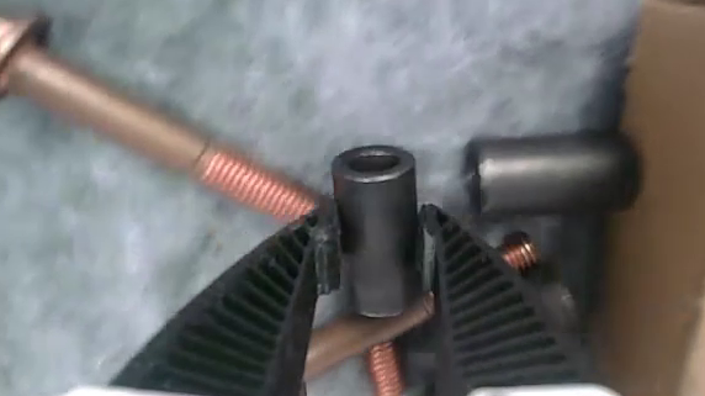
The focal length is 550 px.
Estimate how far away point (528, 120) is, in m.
0.133
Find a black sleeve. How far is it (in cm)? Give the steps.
Pixel: (372, 223)
Opposite edges: (371, 146), (386, 316)
Span in pixels = √((386 - 371)² + (316 - 146)²) = 171 px
Actual span ≈ 3.6 cm
Depth = focal length × actual span / span in pixels = 550 × 3.6 / 171 = 11.6 cm
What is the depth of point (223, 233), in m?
0.135
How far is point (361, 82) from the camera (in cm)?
12.7
